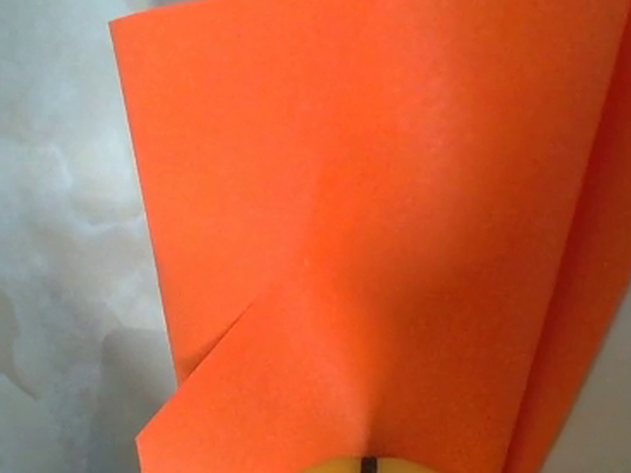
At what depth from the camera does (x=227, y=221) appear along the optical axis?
100 millimetres

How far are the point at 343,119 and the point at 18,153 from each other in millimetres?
87

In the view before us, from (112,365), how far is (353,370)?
2.52 inches

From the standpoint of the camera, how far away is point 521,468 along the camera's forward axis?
0.255 ft

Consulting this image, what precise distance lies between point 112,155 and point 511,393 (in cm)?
7.9

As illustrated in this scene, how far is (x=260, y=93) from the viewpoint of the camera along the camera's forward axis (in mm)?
90

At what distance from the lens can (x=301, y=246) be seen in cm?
9.1

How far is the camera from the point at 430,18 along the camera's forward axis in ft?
0.234

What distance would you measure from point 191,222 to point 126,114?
0.95 inches

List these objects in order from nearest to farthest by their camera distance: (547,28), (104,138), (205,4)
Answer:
(547,28) < (205,4) < (104,138)

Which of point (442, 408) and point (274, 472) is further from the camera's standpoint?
point (274, 472)

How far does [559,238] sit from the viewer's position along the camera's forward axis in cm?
6.8

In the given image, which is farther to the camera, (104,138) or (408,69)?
(104,138)

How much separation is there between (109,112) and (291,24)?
46mm

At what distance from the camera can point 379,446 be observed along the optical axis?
0.089 m

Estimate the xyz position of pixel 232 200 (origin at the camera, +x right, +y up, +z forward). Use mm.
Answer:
(-12, 5, 98)

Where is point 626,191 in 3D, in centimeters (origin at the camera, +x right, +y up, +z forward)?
(3.0, 0.4, 6.4)

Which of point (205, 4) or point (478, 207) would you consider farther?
point (205, 4)

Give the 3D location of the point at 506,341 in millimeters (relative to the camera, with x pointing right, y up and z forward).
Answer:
(21, -12, 74)

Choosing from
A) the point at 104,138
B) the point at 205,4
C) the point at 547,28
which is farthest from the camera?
the point at 104,138

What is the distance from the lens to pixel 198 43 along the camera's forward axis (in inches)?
3.76

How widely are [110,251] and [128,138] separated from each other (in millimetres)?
23

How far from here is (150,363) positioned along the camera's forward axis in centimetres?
12.5
